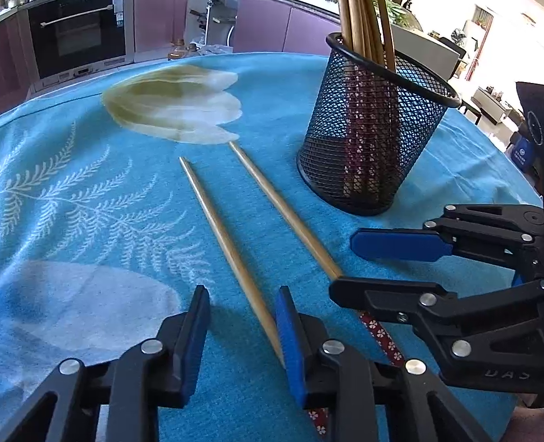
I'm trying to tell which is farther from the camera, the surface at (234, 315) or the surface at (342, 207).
the surface at (342, 207)
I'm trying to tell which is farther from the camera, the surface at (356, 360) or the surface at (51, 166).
the surface at (51, 166)
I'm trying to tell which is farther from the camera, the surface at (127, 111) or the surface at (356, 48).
the surface at (127, 111)
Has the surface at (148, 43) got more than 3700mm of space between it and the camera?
no
